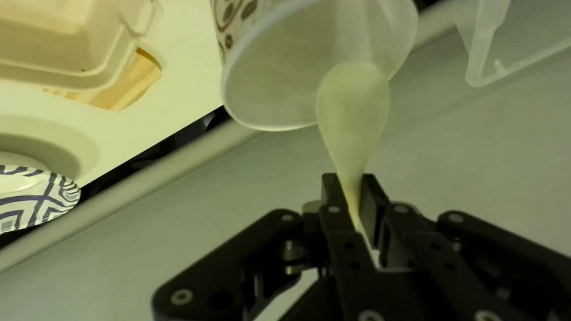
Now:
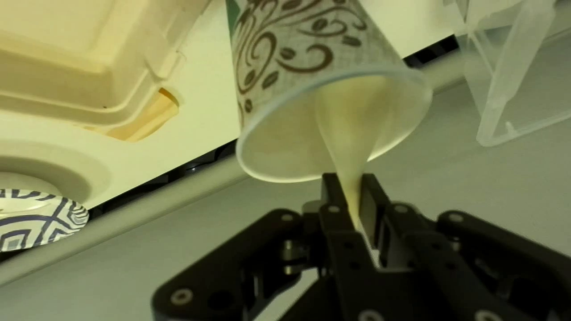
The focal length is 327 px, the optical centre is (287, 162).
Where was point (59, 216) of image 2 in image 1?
[50, 194]
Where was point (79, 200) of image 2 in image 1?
[69, 176]
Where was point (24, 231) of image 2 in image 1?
[16, 211]
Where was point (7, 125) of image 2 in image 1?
out of view
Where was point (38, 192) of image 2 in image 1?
[25, 168]
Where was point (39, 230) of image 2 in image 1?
[31, 210]
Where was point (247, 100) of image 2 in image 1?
[227, 35]
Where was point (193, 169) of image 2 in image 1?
[184, 141]
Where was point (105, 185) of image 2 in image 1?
[94, 161]
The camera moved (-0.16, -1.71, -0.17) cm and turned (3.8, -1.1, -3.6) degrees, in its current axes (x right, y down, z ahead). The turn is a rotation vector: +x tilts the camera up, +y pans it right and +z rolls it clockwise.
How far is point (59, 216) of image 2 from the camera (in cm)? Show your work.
Match in image 1: (50, 194)
Lens distortion: small
Corrected for the turn = (50, 194) rotated by (-3.8, 1.1, 3.6) degrees = (56, 201)
Shift in y = 201 − 216 = -15 px
Pixels from centre = 201 − 162 = 39 px
Depth = (focal length × move down − pixels from centre × move ahead) ÷ shift = (327 × (-1.71) − 39 × (-0.17)) ÷ (-15) = (-559.17 − (-6.63)) ÷ (-15) = -552.54 ÷ (-15) = 36.8 cm
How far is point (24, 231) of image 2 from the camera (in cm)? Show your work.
Match in image 1: (16, 211)
Lens distortion: small
Corrected for the turn = (16, 211) rotated by (-3.8, 1.1, 3.6) degrees = (21, 216)
Shift in y = 216 − 231 = -15 px
Pixels from centre = 216 − 162 = 54 px
Depth = (focal length × move down − pixels from centre × move ahead) ÷ shift = (327 × (-1.71) − 54 × (-0.17)) ÷ (-15) = (-559.17 − (-9.18)) ÷ (-15) = -549.99 ÷ (-15) = 36.7 cm
